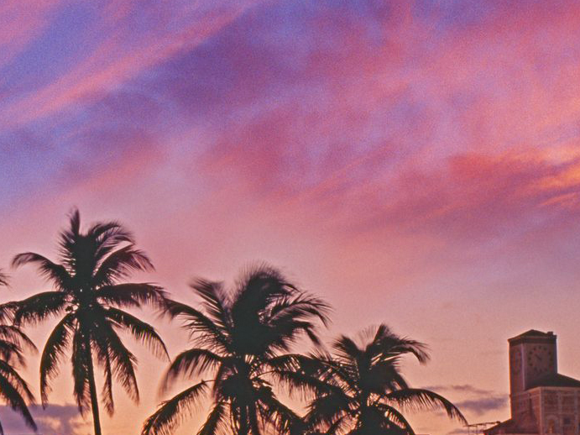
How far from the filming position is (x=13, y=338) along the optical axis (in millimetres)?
74091

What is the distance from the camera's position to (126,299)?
2774 inches

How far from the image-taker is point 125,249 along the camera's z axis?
232 feet

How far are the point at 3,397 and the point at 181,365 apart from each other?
863 centimetres

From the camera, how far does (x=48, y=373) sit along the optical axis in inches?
2765

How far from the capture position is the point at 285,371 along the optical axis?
227 ft

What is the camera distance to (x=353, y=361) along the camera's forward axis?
7364 centimetres

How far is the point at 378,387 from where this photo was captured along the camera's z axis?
7351 centimetres

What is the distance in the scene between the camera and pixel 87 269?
70226 mm

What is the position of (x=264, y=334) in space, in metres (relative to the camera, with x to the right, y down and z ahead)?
(-0.87, 4.03, 67.46)

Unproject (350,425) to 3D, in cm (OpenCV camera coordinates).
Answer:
(227, 786, 7444)

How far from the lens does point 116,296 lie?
231ft

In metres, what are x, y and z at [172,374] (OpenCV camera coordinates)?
(-4.08, 5.46, 68.10)
